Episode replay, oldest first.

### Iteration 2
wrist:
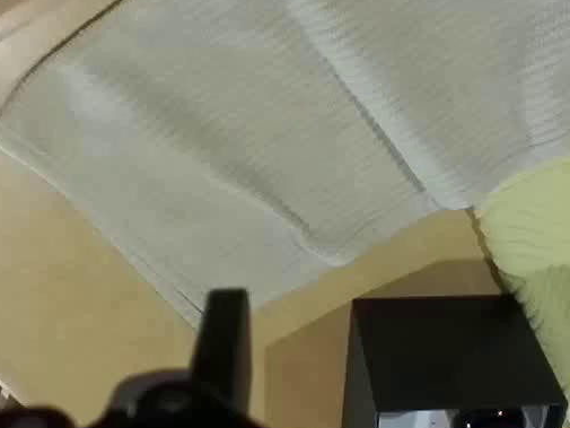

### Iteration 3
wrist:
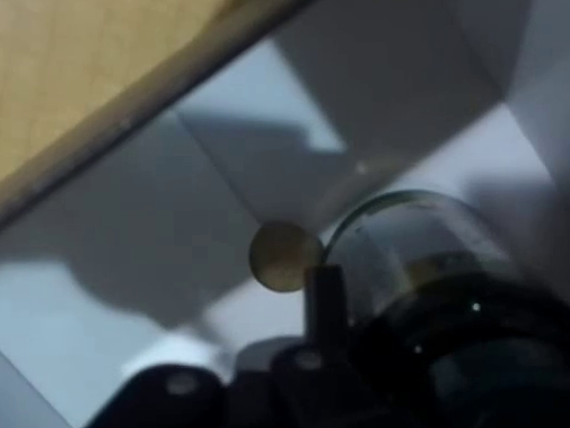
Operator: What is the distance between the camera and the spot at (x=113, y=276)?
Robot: 8.7 inches
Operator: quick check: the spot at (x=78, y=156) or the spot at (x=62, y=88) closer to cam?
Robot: the spot at (x=78, y=156)
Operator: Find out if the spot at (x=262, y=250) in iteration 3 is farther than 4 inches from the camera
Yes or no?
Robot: yes
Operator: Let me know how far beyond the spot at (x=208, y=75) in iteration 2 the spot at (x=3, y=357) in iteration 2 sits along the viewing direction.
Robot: 4.4 inches
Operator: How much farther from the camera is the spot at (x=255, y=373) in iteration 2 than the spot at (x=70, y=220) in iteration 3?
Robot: 15.4 inches
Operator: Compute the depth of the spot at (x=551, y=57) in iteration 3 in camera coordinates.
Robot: 6.7 inches
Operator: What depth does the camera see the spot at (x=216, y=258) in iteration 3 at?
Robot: 8.8 inches
